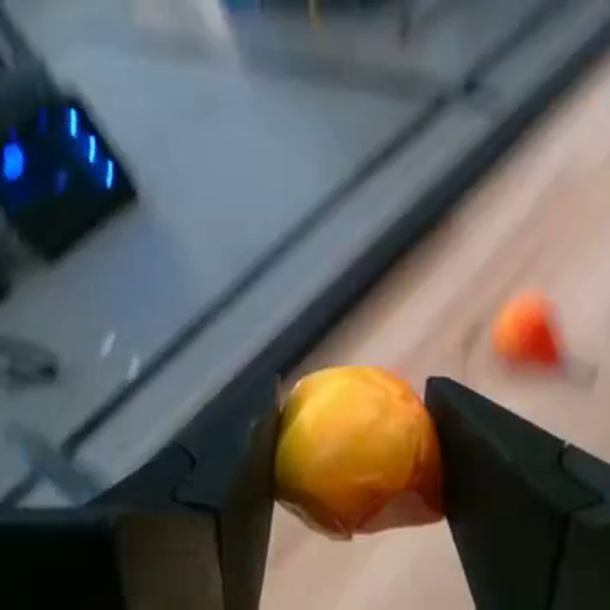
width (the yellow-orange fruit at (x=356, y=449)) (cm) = 2.7
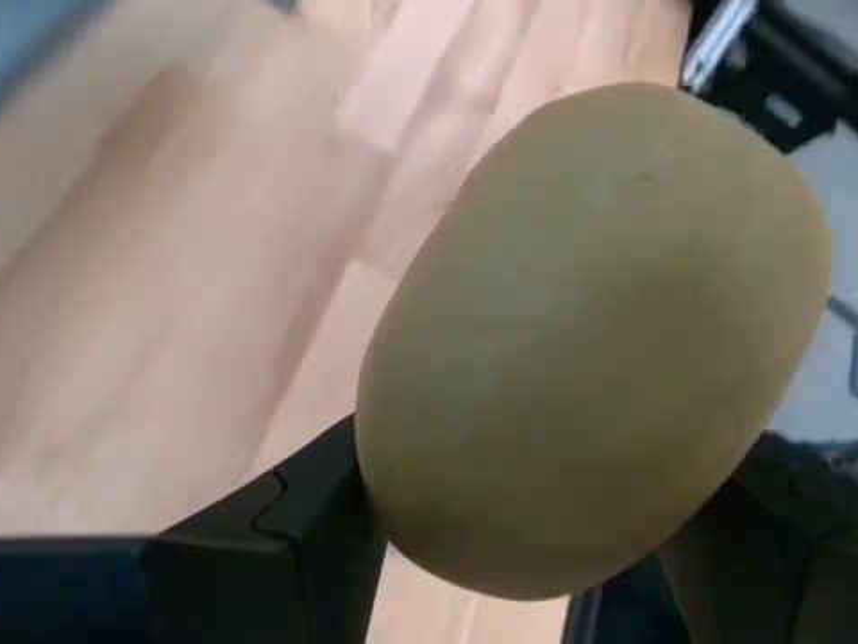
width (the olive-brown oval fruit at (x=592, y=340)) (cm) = 4.6
